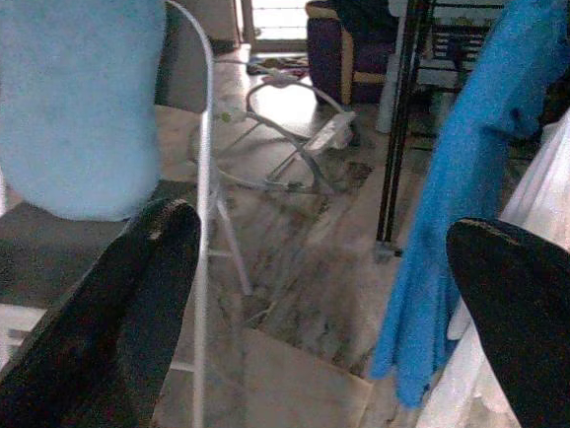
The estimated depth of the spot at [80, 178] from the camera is 0.674 metres.
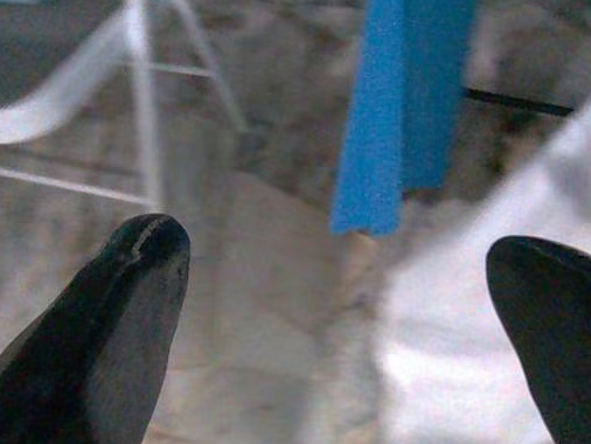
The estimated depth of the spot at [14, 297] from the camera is 0.853 metres.
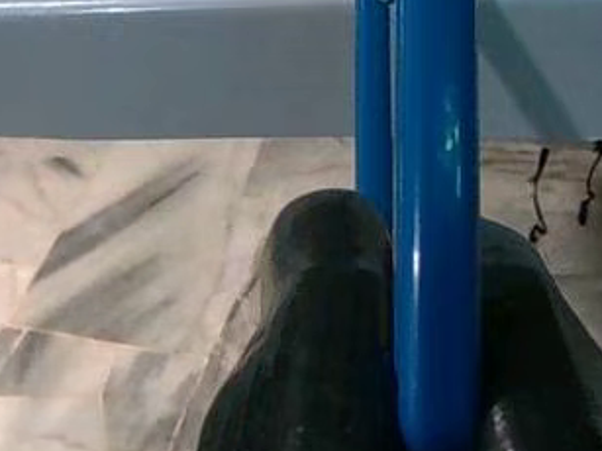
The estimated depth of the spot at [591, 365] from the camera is 0.064 metres.
